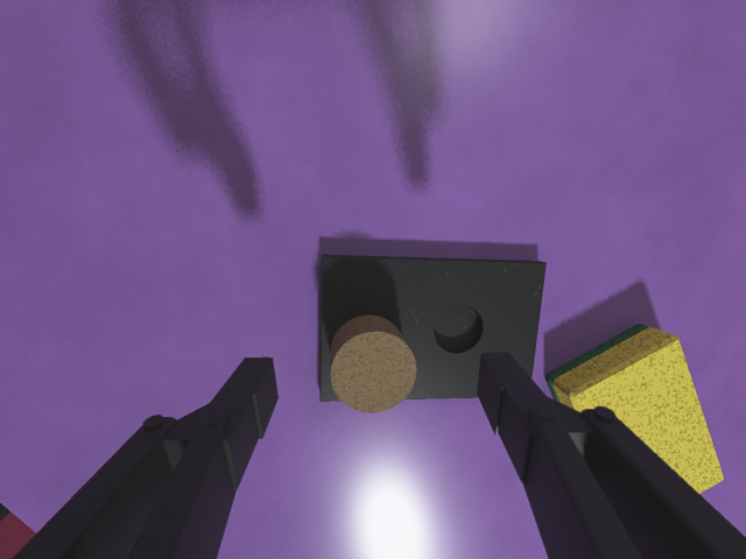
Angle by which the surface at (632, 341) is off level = 87 deg
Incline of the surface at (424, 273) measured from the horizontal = 0 deg
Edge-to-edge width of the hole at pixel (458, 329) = 28 mm
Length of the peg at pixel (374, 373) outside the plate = 27 mm
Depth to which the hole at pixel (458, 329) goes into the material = 6 mm
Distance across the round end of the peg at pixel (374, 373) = 39 mm
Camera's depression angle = 78 deg
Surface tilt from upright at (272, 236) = 90 deg
